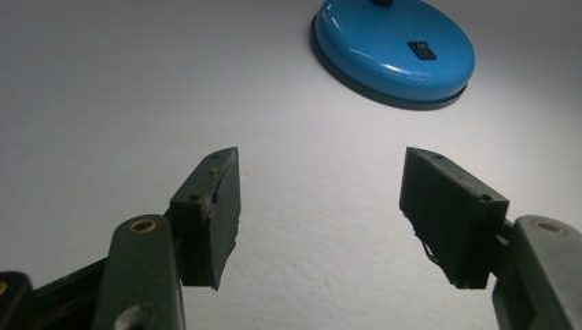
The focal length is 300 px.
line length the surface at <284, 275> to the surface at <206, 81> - 13.8 cm
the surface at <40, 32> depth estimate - 20.4 cm
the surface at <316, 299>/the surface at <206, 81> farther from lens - the surface at <206, 81>
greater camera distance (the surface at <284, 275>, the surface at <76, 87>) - the surface at <76, 87>
